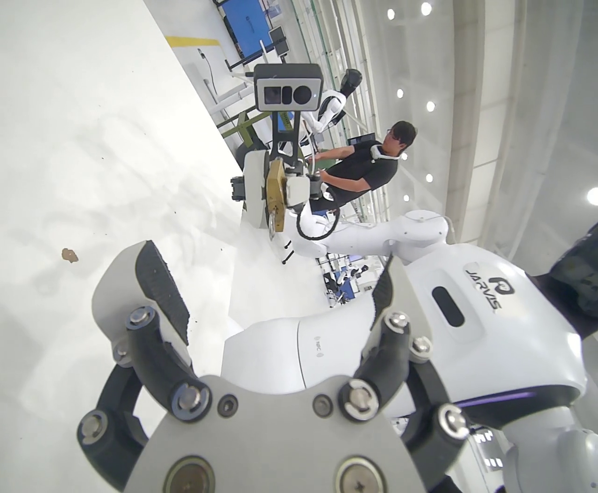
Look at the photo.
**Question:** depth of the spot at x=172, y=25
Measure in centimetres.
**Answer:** Roughly 214.2 centimetres

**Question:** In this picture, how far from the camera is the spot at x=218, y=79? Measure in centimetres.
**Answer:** Roughly 301.4 centimetres

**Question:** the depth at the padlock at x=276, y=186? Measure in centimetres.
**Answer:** Roughly 15.5 centimetres

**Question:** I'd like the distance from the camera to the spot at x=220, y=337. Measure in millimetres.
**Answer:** Roughly 350 millimetres

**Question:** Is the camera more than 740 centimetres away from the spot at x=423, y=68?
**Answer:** No

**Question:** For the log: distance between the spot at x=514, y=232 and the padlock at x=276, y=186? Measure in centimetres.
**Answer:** Roughly 500.9 centimetres

